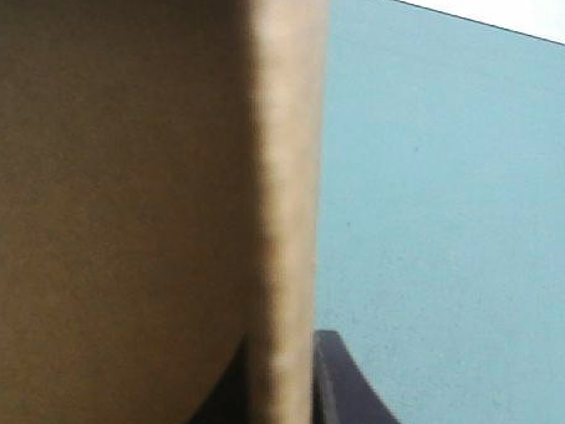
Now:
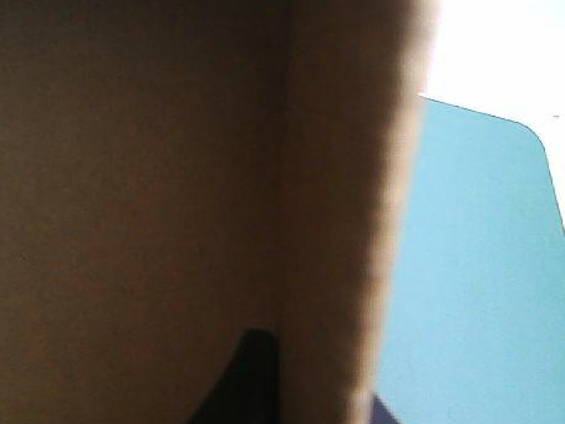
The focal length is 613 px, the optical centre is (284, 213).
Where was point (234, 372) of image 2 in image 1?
on the gripper
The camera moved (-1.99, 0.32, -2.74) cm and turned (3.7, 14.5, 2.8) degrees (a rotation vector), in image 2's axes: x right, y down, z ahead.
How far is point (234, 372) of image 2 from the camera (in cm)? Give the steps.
Match in image 1: it moves with the camera, so can't triangulate
Depth ≈ 9.9 cm
